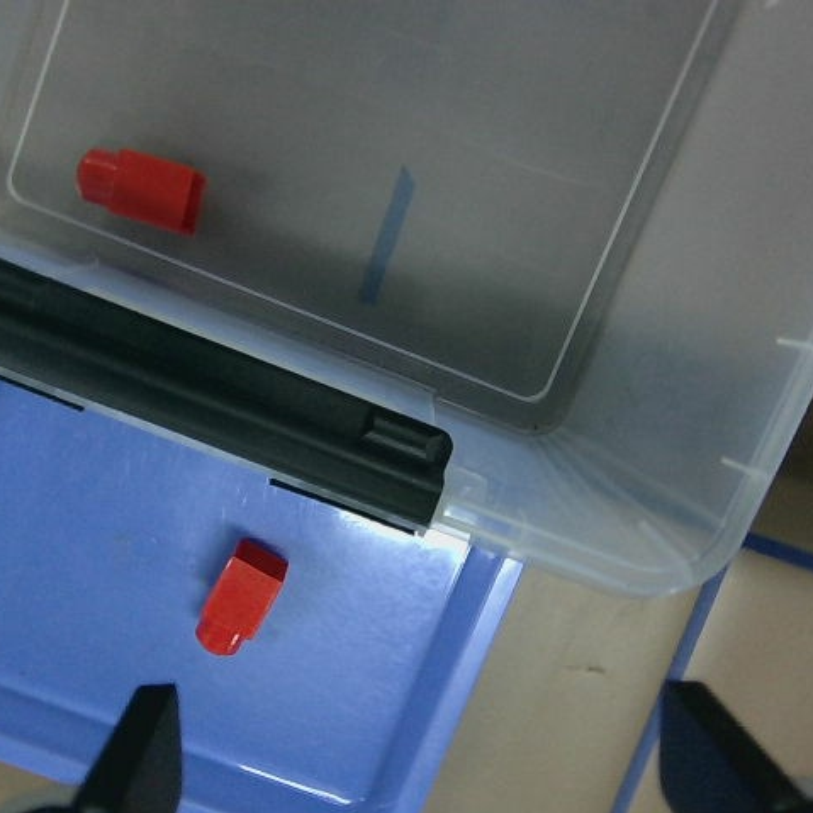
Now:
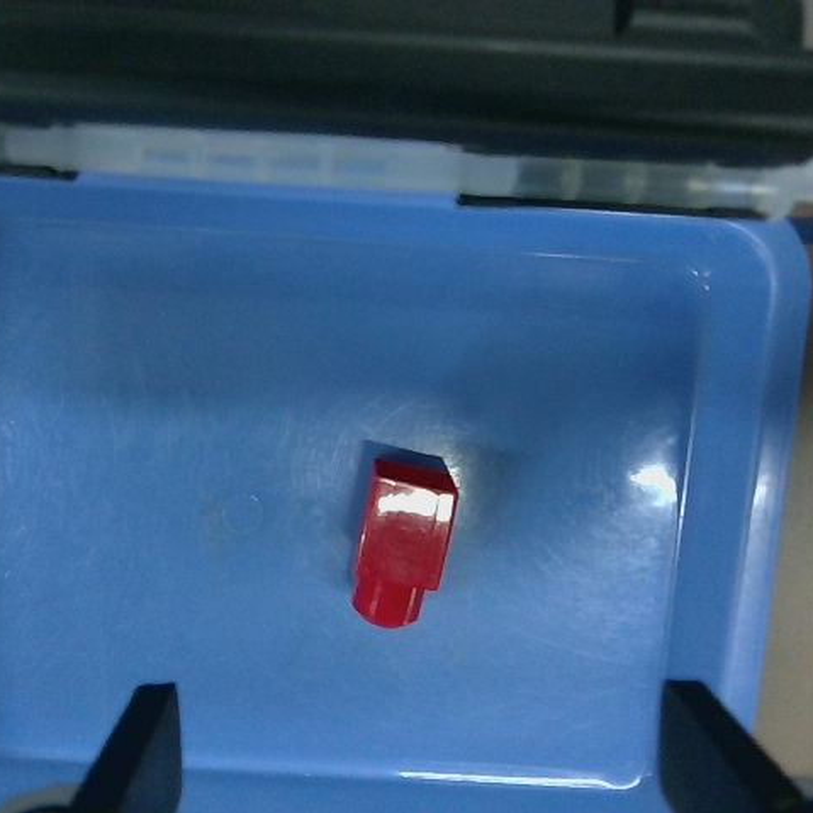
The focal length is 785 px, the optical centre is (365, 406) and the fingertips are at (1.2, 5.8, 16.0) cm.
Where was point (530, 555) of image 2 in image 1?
[326, 632]
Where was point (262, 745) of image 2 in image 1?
[108, 704]
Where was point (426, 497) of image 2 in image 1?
[260, 579]
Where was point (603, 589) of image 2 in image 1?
[367, 669]
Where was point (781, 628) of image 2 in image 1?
[476, 729]
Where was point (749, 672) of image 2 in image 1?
[437, 753]
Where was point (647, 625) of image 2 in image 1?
[390, 700]
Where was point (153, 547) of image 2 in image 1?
[74, 552]
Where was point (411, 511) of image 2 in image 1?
[247, 585]
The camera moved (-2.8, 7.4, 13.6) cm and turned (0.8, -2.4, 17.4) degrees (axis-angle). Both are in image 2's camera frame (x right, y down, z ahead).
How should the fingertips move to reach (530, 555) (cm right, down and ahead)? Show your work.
In image 1: (326, 632)
Lens distortion: small
Without the rotation = (326, 632) rotated by (-0.8, 2.4, -17.4) degrees = (430, 640)
Shift in x = 430 - 530 = -100 px
Pixels from centre = 430 - 365 = 65 px
Depth = (focal length * move right - pixels from centre * move ahead) / shift = (785 * (-2.8) - 65 * 13.6) / (-100) = (-2198 - 884) / (-100) = -3082 / (-100) = 30.8 cm
Right of the camera = (x - centre x) * depth / focal length = (530 - 365) * 30.8 / 785 = 6.5 cm
Down from the camera = (y - centre y) * depth / focal length = (555 - 406) * 30.8 / 785 = 5.8 cm
From the fingertips = (right, down, depth) - fingertips = (6.5, 5.8, 30.8) - (1.2, 5.8, 16.0) = (5.3, 0.0, 14.8) cm
If I closed now, would that point be between the fingertips? no
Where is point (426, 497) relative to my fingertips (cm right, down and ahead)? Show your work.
In image 1: (260, 579)
Lens distortion: small
Without the rotation = (260, 579) rotated by (-0.8, 2.4, -17.4) degrees = (351, 608)
Shift in y = 608 - 497 = 111 px
Pixels from centre = 608 - 406 = 202 px
Depth = (focal length * move down - pixels from centre * move ahead) / shift = (785 * 7.4 - 202 * 13.6) / 111 = (5809 - 2747.2) / 111 = 3061.8 / 111 = 27.6 cm
Right of the camera = (x - centre x) * depth / focal length = (426 - 365) * 27.6 / 785 = 2.1 cm
Down from the camera = (y - centre y) * depth / focal length = (497 - 406) * 27.6 / 785 = 3.2 cm
From the fingertips = (right, down, depth) - fingertips = (2.1, 3.2, 27.6) - (1.2, 5.8, 16.0) = (0.9, -2.6, 11.6) cm
If I closed now, would that point be between the fingertips? no
